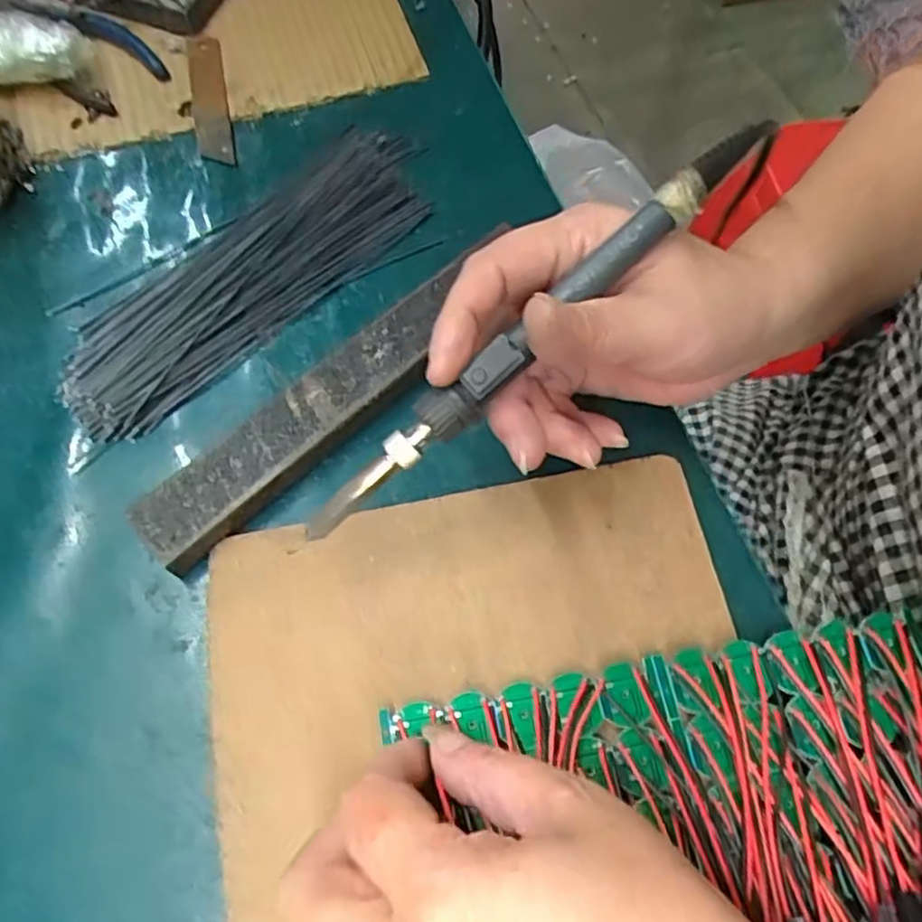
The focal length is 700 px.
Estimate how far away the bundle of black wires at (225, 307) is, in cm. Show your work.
Edge pixels: (64, 404), (411, 147)
True size across the line of sight ≈ 20.4 cm
Size in pixels = √((411 − 64)² + (404 − 147)²) = 432 px
Depth = focal length × true size / size in pixels = 700 × 20.4 / 432 = 33.1 cm
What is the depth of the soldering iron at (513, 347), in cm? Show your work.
Edge pixels: (307, 535), (774, 123)
True size across the line of sight ≈ 20.6 cm
Size in pixels = √((774 − 307)² + (535 − 123)²) = 623 px
Depth = focal length × true size / size in pixels = 700 × 20.6 / 623 = 23.1 cm
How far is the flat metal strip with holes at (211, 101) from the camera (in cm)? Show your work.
Edge pixels: (199, 36), (218, 162)
True size across the line of sight ≈ 6.8 cm
Size in pixels = √((218 − 199)² + (162 − 36)²) = 127 px
Depth = focal length × true size / size in pixels = 700 × 6.8 / 127 = 37.5 cm
